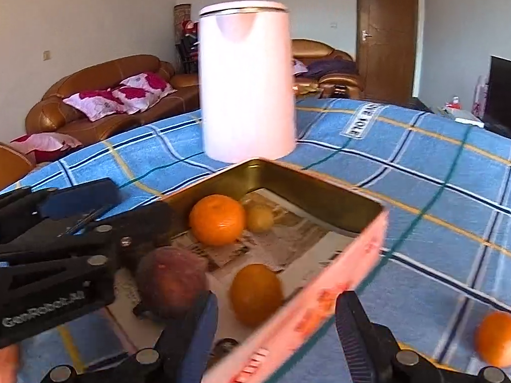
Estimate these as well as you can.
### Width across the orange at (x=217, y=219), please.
The breadth of the orange at (x=217, y=219) is about 47 millimeters.

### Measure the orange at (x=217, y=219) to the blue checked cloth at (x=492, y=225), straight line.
The orange at (x=217, y=219) and the blue checked cloth at (x=492, y=225) are 286 millimeters apart.

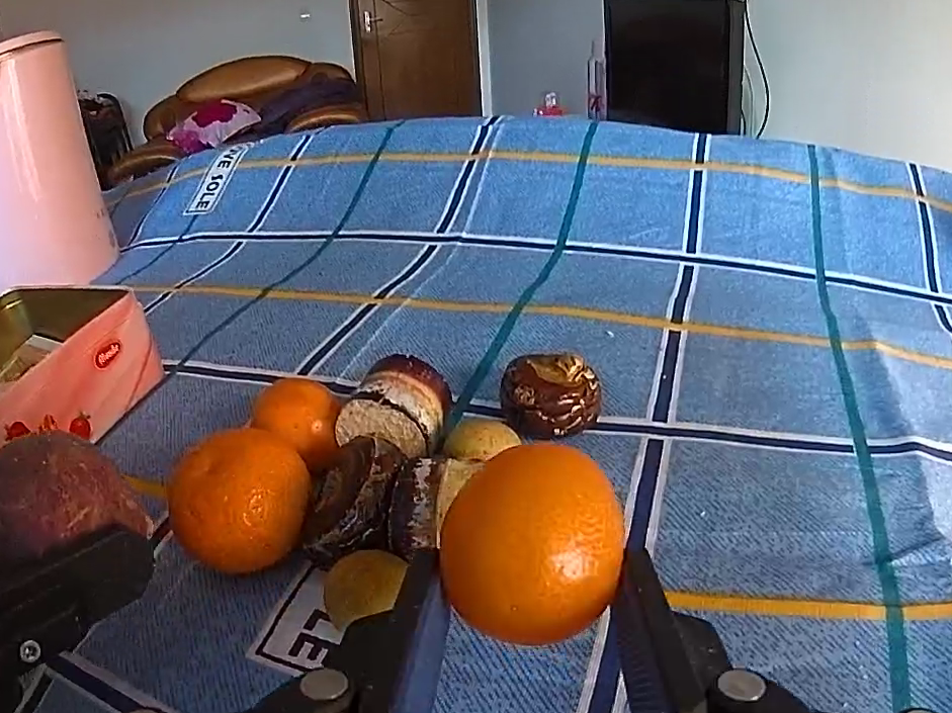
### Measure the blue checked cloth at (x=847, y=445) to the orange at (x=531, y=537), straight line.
The blue checked cloth at (x=847, y=445) and the orange at (x=531, y=537) are 161 millimeters apart.

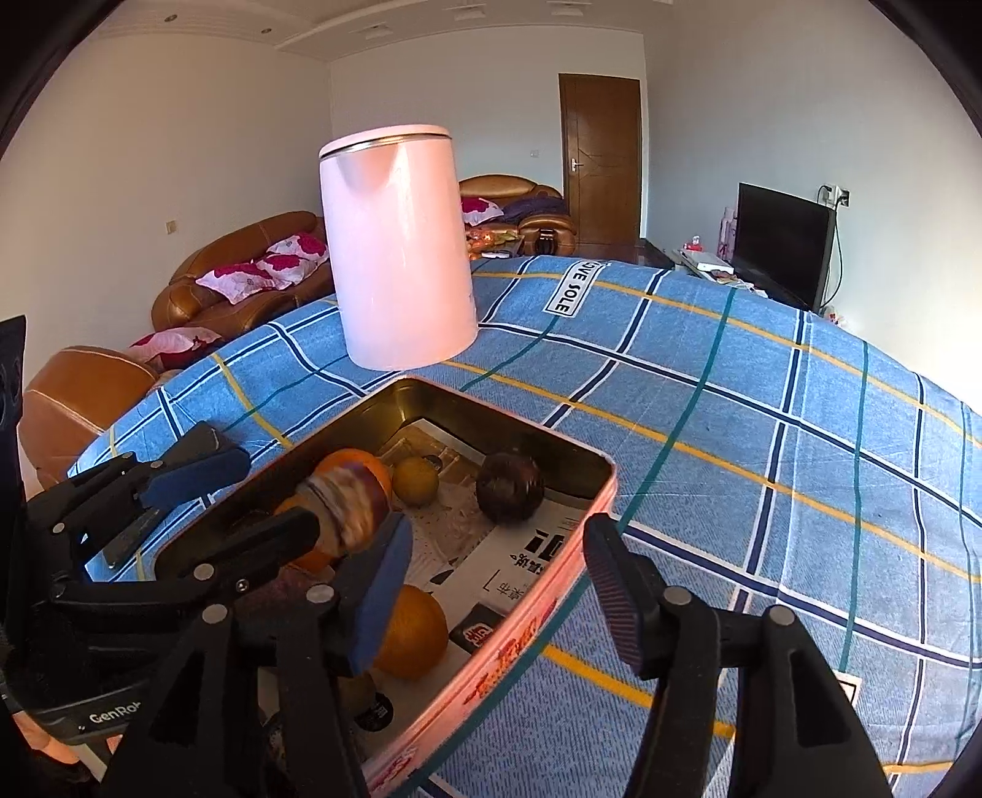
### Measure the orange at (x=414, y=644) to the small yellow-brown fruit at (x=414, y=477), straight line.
The orange at (x=414, y=644) and the small yellow-brown fruit at (x=414, y=477) are 96 millimeters apart.

